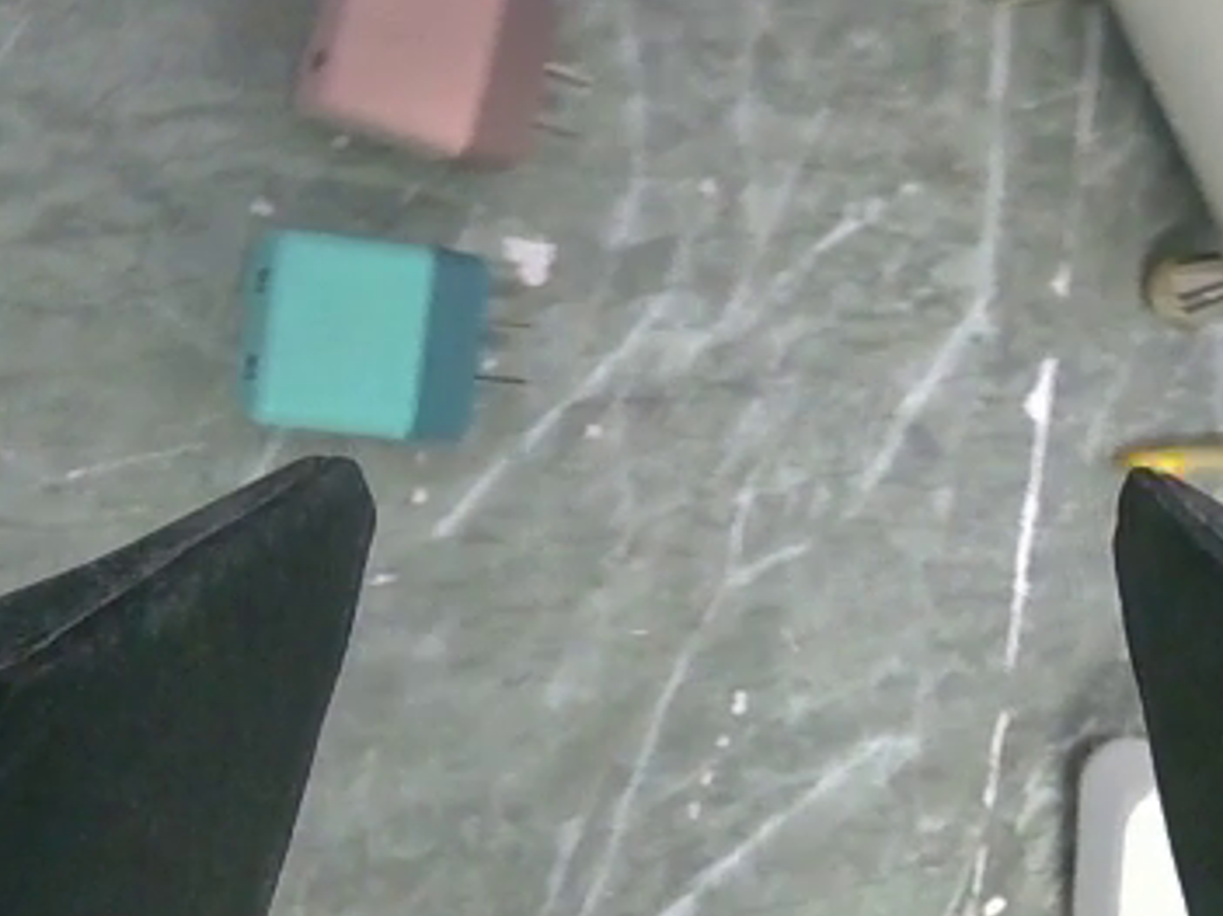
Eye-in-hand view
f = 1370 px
Prompt: If this photo were flipped top to bottom, which half would the teal plug appear in, right or left?
Response: left

Prompt: Suppose a sheet of paper hides the photo's right half. Would most of the teal plug be hidden?
Response: no

